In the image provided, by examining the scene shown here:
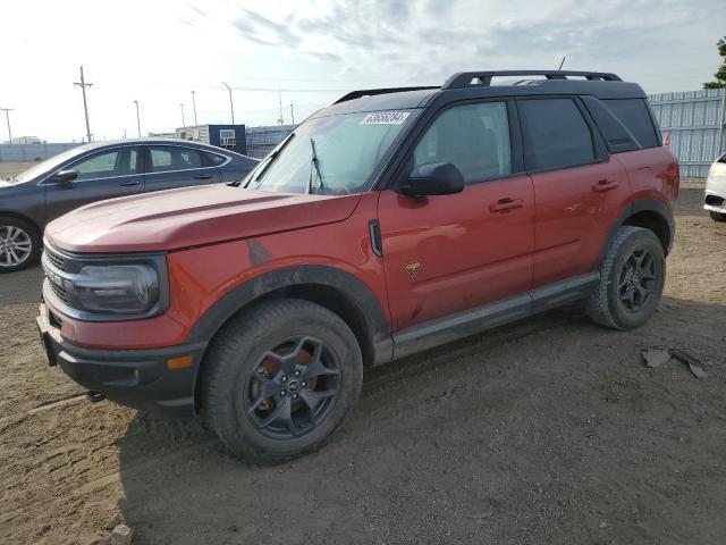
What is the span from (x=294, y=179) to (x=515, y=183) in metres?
1.42

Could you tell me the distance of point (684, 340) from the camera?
168 inches

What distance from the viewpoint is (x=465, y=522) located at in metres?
2.45

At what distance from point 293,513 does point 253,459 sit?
40 cm

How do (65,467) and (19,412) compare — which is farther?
(19,412)

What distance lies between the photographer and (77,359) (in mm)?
2512

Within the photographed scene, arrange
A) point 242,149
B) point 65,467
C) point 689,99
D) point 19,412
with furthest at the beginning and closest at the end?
point 242,149 → point 689,99 → point 19,412 → point 65,467

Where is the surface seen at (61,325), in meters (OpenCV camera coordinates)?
(-1.42, 0.25, 2.64)

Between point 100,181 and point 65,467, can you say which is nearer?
point 65,467

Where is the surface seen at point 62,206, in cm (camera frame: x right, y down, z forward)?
(-389, -86, 727)

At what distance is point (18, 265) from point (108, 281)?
5.84m

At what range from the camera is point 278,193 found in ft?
11.1

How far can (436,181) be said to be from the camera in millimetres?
2959

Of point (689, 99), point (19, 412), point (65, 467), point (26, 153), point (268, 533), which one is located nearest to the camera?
point (268, 533)

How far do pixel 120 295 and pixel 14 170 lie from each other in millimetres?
37663

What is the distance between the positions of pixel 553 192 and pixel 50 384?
3687mm

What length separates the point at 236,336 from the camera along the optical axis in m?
2.65

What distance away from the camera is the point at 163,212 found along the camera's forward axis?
2.94 meters

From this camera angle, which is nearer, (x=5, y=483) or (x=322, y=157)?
(x=5, y=483)

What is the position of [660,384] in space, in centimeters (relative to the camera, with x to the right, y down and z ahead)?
(193, 72, 363)

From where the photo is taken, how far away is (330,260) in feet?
9.43

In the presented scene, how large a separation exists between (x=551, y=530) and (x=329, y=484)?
3.39 ft

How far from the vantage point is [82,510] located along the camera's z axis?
8.52ft
